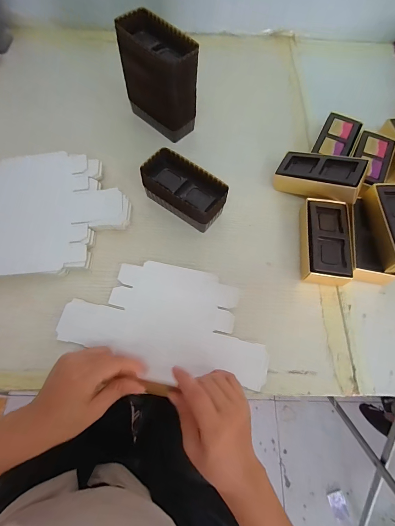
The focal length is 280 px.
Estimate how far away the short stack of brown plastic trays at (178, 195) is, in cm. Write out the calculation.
Opposite edges: (144, 162), (221, 213)
Actual span ≈ 13.0 cm
Apparent span = √((221 − 144)² + (213 − 162)²) = 92 px
Distance = focal length × actual span ÷ apparent span = 280 × 13.0 ÷ 92 = 39.6 cm
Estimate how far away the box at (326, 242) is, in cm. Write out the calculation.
Opposite edges: (326, 200), (326, 285)
Actual span ≈ 11.4 cm
Apparent span = 285 − 200 = 85 px
Distance = focal length × actual span ÷ apparent span = 280 × 11.4 ÷ 85 = 37.6 cm
